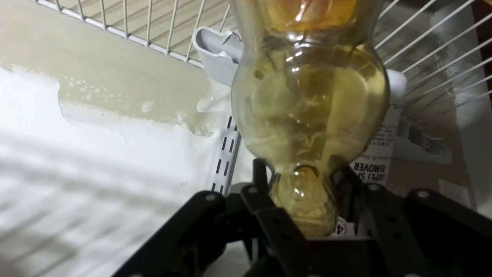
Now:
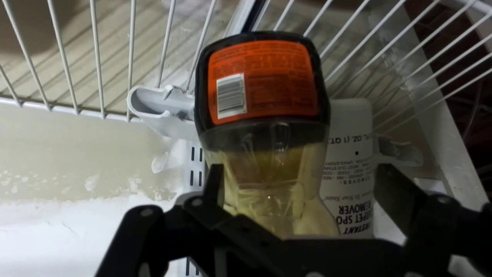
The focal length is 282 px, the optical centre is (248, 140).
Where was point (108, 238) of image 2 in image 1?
[153, 154]
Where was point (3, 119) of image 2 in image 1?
[88, 39]
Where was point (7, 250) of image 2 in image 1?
[76, 141]
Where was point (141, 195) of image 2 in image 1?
[184, 127]
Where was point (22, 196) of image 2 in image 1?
[93, 103]
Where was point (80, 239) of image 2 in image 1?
[131, 148]
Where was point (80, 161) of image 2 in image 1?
[141, 86]
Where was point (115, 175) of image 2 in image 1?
[167, 105]
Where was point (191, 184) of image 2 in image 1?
[228, 127]
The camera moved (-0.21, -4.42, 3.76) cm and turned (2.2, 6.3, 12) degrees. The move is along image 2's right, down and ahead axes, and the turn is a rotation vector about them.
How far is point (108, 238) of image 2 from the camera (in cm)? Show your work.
Match in image 1: (153, 154)
Lens distortion: small
With the camera's turn undone = (153, 154) rotated by (-2.2, -6.3, -12) degrees = (123, 189)
Disparity in y = 189 − 238 = -49 px
Pixels from centre = 189 − 140 = 49 px
Depth = (focal length × move down − pixels from centre × move ahead) / disparity = (282 × (-4.42) − 49 × 3.76) / (-49) = (-1246.44 − 184.24) / (-49) = -1430.68 / (-49) = 29.2 cm
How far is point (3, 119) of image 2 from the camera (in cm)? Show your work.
Match in image 1: (88, 39)
Lens distortion: small
With the camera's turn undone = (88, 39) rotated by (-2.2, -6.3, -12) degrees = (28, 85)
Disparity in y = 85 − 119 = -34 px
Pixels from centre = 85 − 140 = -55 px
Depth = (focal length × move down − pixels from centre × move ahead) / disparity = (282 × (-4.42) − (-55) × 3.76) / (-34) = (-1246.44 − (-206.8)) / (-34) = -1039.64 / (-34) = 30.6 cm
